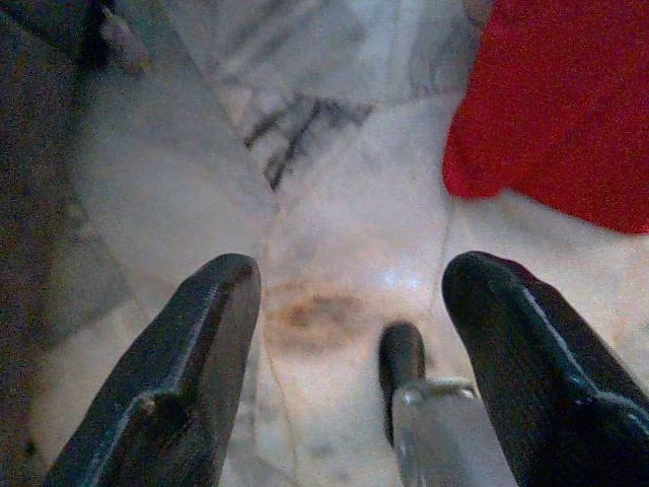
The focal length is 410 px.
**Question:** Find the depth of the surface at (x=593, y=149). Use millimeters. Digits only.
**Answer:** 474

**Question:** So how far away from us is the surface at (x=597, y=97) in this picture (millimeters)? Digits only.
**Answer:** 416

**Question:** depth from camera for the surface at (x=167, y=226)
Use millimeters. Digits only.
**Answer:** 669

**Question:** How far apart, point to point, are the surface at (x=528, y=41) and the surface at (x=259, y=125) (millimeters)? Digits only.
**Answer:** 400

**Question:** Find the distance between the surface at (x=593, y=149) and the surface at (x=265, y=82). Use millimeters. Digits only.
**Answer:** 478

